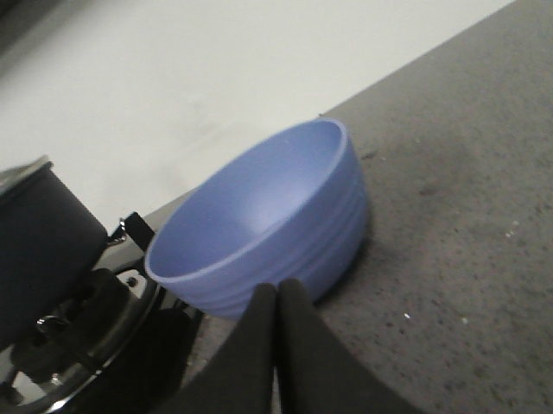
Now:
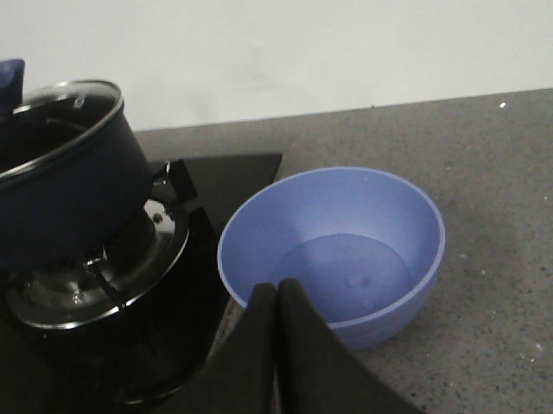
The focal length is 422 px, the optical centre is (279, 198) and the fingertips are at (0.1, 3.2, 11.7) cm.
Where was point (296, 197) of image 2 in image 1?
[233, 190]
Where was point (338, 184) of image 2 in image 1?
[267, 160]
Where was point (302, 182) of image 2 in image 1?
[233, 172]
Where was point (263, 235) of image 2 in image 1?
[209, 236]
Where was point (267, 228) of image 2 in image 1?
[212, 229]
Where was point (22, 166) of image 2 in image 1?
out of view
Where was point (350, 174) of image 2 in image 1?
[273, 144]
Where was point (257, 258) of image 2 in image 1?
[212, 261]
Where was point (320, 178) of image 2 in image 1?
[248, 162]
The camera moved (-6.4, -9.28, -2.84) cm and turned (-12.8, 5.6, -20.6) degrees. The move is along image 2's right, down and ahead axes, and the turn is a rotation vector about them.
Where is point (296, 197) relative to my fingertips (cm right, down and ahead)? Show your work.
In image 1: (233, 190)
Lens distortion: small
Without the rotation = (233, 190) rotated by (12.8, -5.6, 20.6) degrees = (213, 70)
Shift in y = 70 - 197 = -127 px
Pixels from centre = 70 - 198 = -128 px
Depth = (focal length * move down - pixels from centre * move ahead) / shift = (422 * (-9.28) - (-128) * (-2.84)) / (-127) = (-3916.16 - 363.52) / (-127) = -4279.68 / (-127) = 33.7 cm
Right of the camera = (x - centre x) * depth / focal length = (296 - 279) * 33.7 / 422 = 1.4 cm
Down from the camera = (y - centre y) * depth / focal length = (197 - 198) * 33.7 / 422 = -0.1 cm
From the fingertips = (right, down, depth) - fingertips = (1.4, -0.1, 33.7) - (0.1, 3.2, 11.7) = (1.3, -3.3, 22.0) cm
Between the fingers? no
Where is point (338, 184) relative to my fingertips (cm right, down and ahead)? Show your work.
In image 1: (267, 160)
Lens distortion: small
Without the rotation = (267, 160) rotated by (12.8, -5.6, 20.6) degrees = (257, 53)
Shift in y = 53 - 184 = -131 px
Pixels from centre = 53 - 198 = -145 px
Depth = (focal length * move down - pixels from centre * move ahead) / shift = (422 * (-9.28) - (-145) * (-2.84)) / (-131) = (-3916.16 - 411.8) / (-131) = -4327.96 / (-131) = 33.0 cm
Right of the camera = (x - centre x) * depth / focal length = (338 - 279) * 33.0 / 422 = 4.6 cm
Down from the camera = (y - centre y) * depth / focal length = (184 - 198) * 33.0 / 422 = -1.1 cm
From the fingertips = (right, down, depth) - fingertips = (4.6, -1.1, 33.0) - (0.1, 3.2, 11.7) = (4.5, -4.3, 21.3) cm
Between the fingers? no
